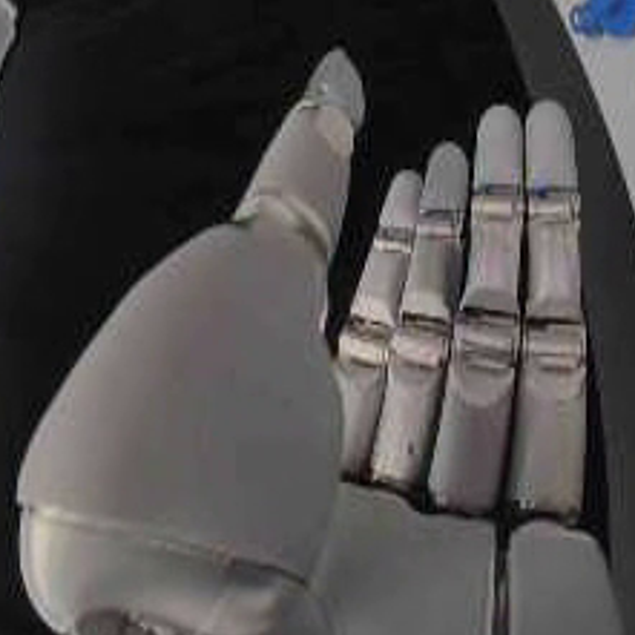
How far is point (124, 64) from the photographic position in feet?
3.19

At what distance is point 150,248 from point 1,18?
4.817ft

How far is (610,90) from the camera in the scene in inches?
8.20

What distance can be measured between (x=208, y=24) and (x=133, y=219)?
0.51 m

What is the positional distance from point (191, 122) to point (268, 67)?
0.21m

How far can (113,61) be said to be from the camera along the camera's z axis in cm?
98.9

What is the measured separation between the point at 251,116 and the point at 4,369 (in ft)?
2.63

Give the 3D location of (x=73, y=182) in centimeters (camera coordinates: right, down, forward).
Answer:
(-65.2, -27.6, 89.0)

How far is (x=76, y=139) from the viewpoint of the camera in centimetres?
93.4

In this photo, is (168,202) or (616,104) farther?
(168,202)

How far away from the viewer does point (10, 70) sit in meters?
1.17

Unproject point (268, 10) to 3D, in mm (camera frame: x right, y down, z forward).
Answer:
(-121, -642, 889)

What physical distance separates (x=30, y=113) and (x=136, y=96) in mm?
515

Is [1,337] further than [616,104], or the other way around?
[1,337]

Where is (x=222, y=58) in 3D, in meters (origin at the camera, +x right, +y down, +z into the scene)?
(-0.237, -0.522, 0.881)

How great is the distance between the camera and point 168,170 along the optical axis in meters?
0.83

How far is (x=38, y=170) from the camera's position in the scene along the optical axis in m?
0.94

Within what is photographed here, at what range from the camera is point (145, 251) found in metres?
0.78

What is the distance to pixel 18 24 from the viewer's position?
1.28 m

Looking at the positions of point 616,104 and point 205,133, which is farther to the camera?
point 205,133

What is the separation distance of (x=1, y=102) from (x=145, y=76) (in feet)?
2.61
